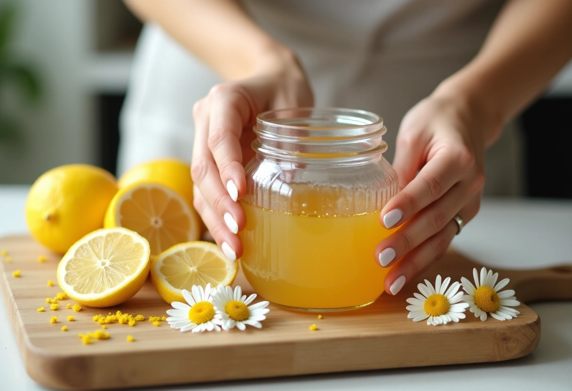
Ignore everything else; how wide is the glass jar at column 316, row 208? 82 mm
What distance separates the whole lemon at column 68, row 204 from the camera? 664 mm
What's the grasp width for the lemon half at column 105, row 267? 59 mm
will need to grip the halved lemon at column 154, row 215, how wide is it 64 mm
